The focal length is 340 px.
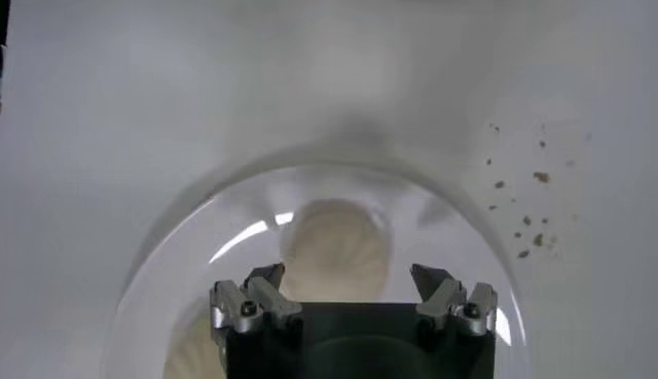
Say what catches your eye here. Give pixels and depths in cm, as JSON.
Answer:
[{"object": "plated baozi", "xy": [336, 239], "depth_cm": 26.8}]

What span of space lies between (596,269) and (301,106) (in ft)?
0.966

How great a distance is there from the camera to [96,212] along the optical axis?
0.258 metres

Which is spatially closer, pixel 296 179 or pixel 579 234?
pixel 296 179

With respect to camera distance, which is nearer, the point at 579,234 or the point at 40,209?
the point at 40,209

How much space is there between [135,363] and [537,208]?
34.4 cm

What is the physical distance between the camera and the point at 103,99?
0.861 ft

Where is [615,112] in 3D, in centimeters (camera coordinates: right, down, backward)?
(25.7, -7.1, -30.4)

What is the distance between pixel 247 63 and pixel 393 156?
0.142 m

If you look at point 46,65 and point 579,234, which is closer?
point 46,65

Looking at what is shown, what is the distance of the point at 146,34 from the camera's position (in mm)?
268

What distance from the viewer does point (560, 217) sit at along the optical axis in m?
0.294

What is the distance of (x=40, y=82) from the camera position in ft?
0.850

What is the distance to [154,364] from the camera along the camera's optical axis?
9.77 inches

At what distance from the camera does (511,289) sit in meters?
0.271

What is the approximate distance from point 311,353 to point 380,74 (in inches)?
8.96

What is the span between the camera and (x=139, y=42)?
0.267m

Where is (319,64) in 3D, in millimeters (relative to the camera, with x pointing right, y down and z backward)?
(-11, -105, -279)
